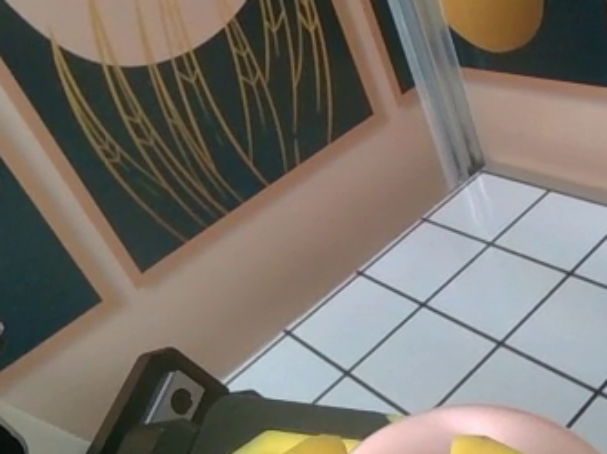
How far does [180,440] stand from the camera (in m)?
0.15

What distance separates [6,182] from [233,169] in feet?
0.68

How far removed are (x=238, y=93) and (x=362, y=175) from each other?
0.18 m

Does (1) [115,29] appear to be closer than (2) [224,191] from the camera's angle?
Yes

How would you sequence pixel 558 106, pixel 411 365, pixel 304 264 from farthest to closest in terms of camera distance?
pixel 304 264 > pixel 558 106 > pixel 411 365

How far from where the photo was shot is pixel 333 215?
0.81 metres

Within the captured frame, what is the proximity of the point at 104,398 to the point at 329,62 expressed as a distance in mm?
407

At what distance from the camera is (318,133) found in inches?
30.66

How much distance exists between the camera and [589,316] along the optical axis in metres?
0.59

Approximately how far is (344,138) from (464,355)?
0.973ft

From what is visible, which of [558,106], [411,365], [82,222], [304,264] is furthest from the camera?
[304,264]

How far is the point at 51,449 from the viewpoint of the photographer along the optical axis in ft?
0.51

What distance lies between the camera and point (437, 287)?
2.282 feet

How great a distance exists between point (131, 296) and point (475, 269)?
0.33 metres

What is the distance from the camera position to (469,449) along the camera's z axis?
0.08 m

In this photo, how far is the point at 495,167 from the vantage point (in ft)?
2.77

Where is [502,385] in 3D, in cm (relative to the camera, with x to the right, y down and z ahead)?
(16.2, 12.9, 56.9)

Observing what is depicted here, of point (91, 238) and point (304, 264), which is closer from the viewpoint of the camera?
point (91, 238)

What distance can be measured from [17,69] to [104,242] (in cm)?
16.9

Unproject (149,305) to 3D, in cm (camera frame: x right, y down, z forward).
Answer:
(-14.7, 7.7, 72.3)

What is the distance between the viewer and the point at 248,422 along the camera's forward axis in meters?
0.14

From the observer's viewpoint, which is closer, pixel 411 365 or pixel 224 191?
pixel 411 365

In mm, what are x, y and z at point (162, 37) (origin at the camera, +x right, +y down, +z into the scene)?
(-126, -172, 666)
